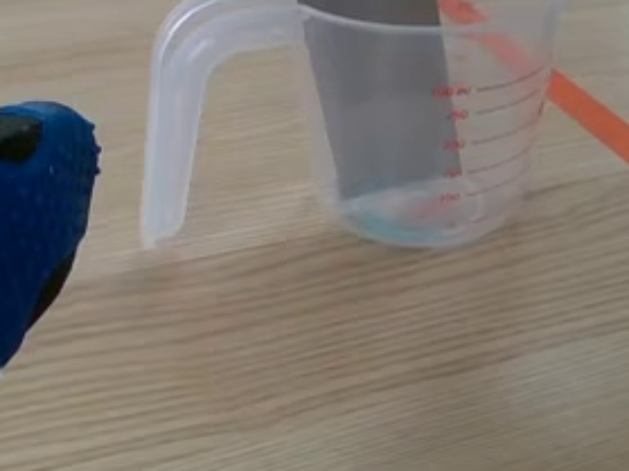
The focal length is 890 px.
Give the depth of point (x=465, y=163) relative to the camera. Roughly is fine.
Estimated at 28 centimetres.
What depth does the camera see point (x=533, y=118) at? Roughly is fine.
Approximately 28 centimetres.
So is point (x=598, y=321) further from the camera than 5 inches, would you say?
yep
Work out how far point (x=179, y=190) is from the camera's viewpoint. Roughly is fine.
The camera is 29 centimetres from point (x=179, y=190).
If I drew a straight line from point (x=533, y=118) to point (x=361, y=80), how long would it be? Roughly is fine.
Best guess: 6 centimetres.
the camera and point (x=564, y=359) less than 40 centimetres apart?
yep
